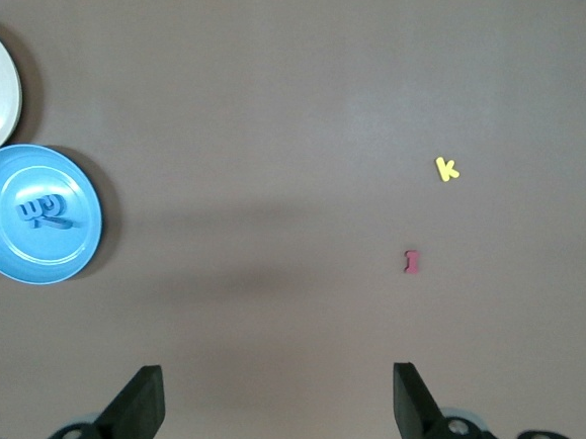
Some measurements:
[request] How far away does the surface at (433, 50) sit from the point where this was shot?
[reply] Looks like 50 cm.
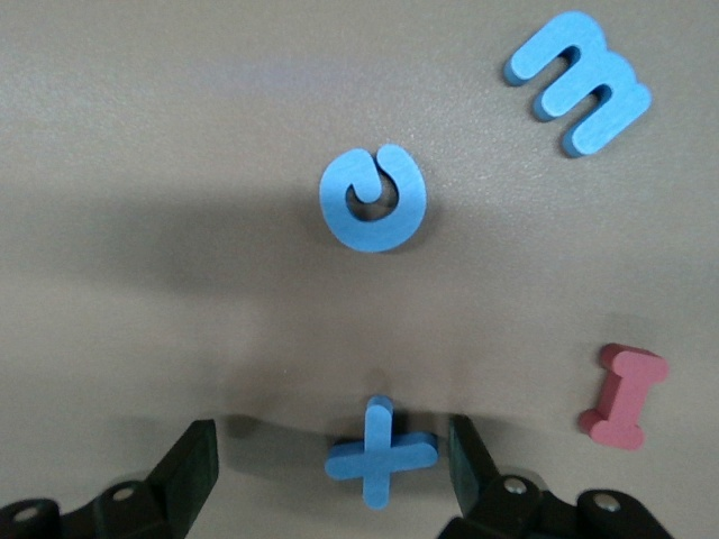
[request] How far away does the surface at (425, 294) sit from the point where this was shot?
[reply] Looks like 14 cm.
